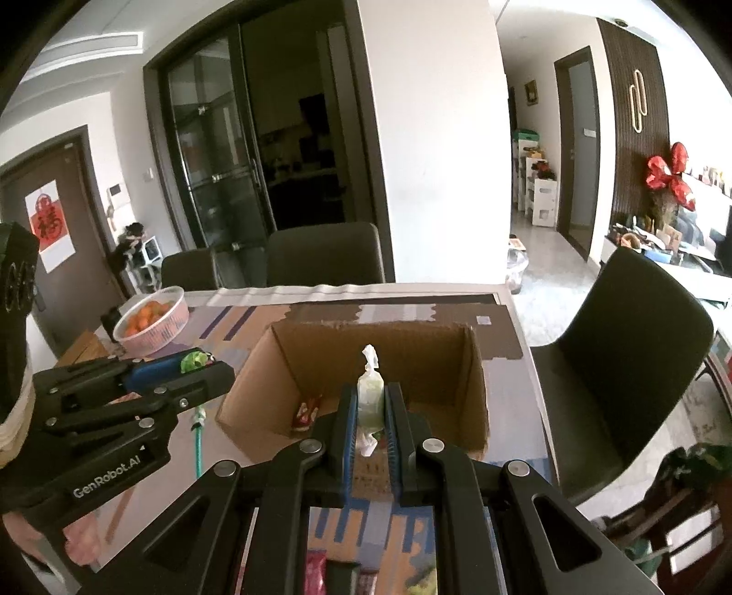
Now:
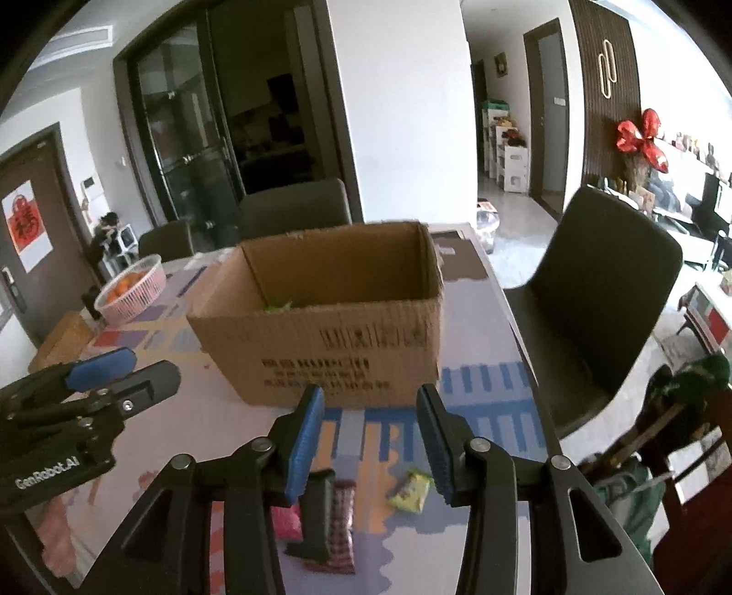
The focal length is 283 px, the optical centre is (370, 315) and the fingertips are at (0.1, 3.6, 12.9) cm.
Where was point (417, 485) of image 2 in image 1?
[434, 577]
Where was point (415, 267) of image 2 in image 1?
[456, 365]
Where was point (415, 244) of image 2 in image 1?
[459, 346]
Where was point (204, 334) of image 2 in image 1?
[234, 437]
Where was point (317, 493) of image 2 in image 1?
[344, 578]
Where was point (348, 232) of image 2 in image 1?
[389, 327]
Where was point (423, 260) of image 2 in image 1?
[466, 362]
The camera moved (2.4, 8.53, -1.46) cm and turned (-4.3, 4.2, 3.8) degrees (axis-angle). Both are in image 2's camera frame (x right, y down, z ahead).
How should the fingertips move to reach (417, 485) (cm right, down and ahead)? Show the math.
Match in image 1: (434, 577)
Lens distortion: too large to triangulate
Depth ≈ 21.7 cm
Right of the camera ≈ 4.2 cm
Down from the camera ≈ 15.1 cm
Offset = (right, down, depth) − fingertips = (4.2, 15.1, 21.7) − (0.1, 3.6, 12.9) = (4.1, 11.5, 8.8) cm
If I closed now, would that point be between the fingertips? no
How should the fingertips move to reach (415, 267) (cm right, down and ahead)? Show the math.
Match in image 1: (456, 365)
Lens distortion: small
Without the rotation = (456, 365) rotated by (4.3, -4.2, -3.8) degrees = (435, 338)
Disparity in y = 338 − 267 = 71 px
Pixels from centre = 338 − 315 = 23 px
Depth = (focal length × move down − pixels from centre × move ahead) / disparity = (283 × 8.53 − 23 × (-1.46)) / 71 = (2413.99 − (-33.58)) / 71 = 2447.57 / 71 = 34.5 cm
Right of the camera = (x − centre x) × depth / focal length = (415 − 370) × 34.5 / 283 = 5.5 cm
Down from the camera = (y − centre y) × depth / focal length = (267 − 315) × 34.5 / 283 = -5.9 cm
Offset = (right, down, depth) − fingertips = (5.5, -5.9, 34.5) − (0.1, 3.6, 12.9) = (5.4, -9.5, 21.6) cm
If I closed now, would that point be between the fingertips? no
